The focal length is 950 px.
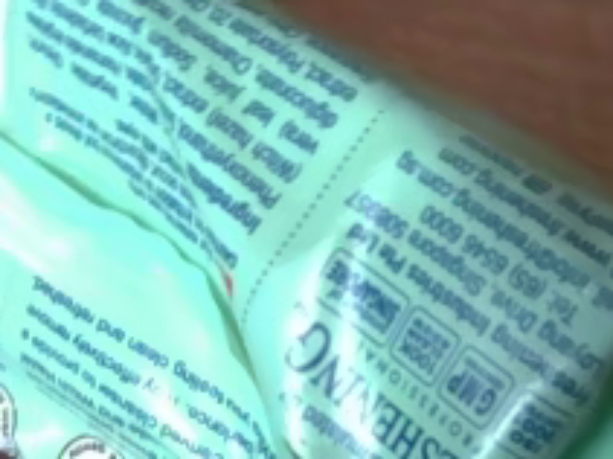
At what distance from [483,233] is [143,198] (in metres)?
0.040

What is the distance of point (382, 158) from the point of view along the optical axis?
0.085 meters

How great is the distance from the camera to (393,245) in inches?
3.26

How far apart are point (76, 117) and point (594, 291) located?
6.0 centimetres

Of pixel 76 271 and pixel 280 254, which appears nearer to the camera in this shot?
pixel 280 254

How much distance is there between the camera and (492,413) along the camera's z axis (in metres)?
0.077

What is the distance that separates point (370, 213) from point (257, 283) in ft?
0.042

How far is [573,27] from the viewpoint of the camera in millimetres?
259

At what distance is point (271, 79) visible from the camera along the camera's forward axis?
0.092 m

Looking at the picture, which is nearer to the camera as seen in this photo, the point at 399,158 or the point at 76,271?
the point at 399,158

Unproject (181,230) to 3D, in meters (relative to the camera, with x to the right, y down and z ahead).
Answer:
(-0.013, 0.000, 0.101)

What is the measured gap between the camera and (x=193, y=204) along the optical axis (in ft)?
0.315

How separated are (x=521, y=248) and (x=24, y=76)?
6.2 cm

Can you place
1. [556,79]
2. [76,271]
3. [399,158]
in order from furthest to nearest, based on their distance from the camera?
[556,79], [76,271], [399,158]

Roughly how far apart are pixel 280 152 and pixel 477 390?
29 mm

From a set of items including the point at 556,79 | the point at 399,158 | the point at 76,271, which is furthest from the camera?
the point at 556,79

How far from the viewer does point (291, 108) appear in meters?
0.090

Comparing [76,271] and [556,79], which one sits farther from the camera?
[556,79]

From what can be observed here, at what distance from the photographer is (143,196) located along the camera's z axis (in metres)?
0.103

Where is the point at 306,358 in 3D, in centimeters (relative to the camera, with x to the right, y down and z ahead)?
(0.0, 1.2, 8.4)

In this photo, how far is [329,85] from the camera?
0.294 feet

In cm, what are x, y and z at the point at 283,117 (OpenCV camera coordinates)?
(-0.2, -1.1, 9.0)
